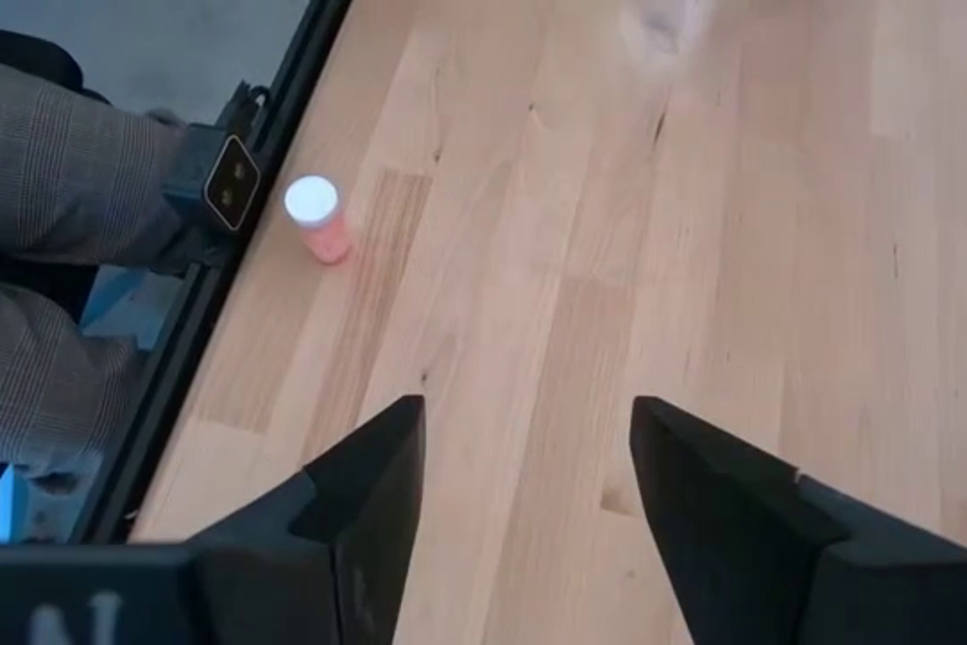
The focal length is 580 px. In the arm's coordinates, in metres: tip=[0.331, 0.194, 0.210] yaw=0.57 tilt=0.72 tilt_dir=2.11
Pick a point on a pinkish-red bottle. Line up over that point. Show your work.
Pinkish-red bottle: at (316, 215)
Spot straight below the gripper: (484, 496)
Offset right in the image: about -0.088 m
Offset up in the image: about 0.131 m
Image right, in the arm's axes = (cos(yaw), sin(yaw)) = (cos(0.57), sin(0.57)) = (0.842, 0.540)
Image up, in the arm's axes = (-sin(yaw), cos(yaw)) = (-0.540, 0.842)
Move = offset right * image right + offset up * image up = -0.088 * (0.842, 0.540) + 0.131 * (-0.540, 0.842) = (-0.145, 0.063) m
Target = tip + move = (0.331, 0.194) + (-0.145, 0.063) = (0.186, 0.257) m
Length of the move = sqrt((-0.145)^2 + 0.063^2) = 0.158 m
Lined up before the move (within 0.02 m)? 0.158 >= 0.02, so no
